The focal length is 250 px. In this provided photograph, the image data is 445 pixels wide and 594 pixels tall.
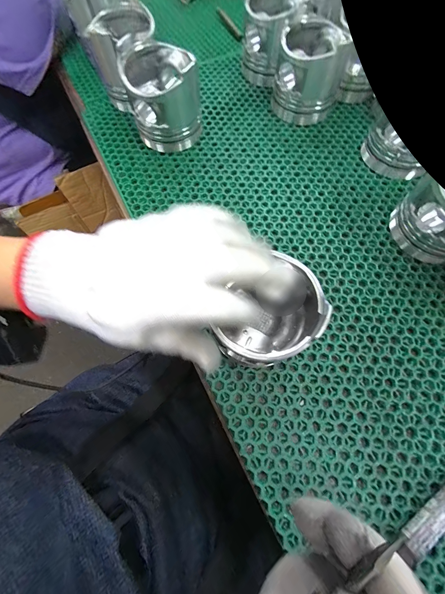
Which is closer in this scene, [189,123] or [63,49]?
[189,123]

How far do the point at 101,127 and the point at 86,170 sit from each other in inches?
6.88

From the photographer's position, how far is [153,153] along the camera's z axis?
347mm

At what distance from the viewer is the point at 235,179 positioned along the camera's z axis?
32.8 centimetres

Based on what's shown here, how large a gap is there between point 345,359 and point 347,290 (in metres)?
0.074

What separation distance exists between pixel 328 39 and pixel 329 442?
0.476 meters

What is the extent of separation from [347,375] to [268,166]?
27.6 centimetres

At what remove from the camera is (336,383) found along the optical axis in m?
0.240

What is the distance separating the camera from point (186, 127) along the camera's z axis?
0.324 metres

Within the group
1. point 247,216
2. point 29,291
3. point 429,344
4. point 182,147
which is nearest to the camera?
point 29,291

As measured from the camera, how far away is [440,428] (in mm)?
221

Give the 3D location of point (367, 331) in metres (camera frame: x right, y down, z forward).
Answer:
(0.149, 0.035, 0.253)

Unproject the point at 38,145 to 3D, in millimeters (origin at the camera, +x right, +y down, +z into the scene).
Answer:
(-421, -345, 564)

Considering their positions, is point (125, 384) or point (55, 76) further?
point (55, 76)

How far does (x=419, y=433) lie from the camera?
22.1 centimetres

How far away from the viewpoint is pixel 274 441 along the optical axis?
22.3 cm

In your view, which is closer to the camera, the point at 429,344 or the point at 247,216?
the point at 429,344

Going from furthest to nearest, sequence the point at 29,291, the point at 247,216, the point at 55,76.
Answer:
the point at 55,76 → the point at 247,216 → the point at 29,291

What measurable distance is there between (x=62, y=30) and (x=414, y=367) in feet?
2.263

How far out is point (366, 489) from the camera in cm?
20.9

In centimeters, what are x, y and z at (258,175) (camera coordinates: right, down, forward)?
(4.8, -16.1, 32.8)

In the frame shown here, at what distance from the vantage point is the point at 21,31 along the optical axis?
384 mm

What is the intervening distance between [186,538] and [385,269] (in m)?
0.361
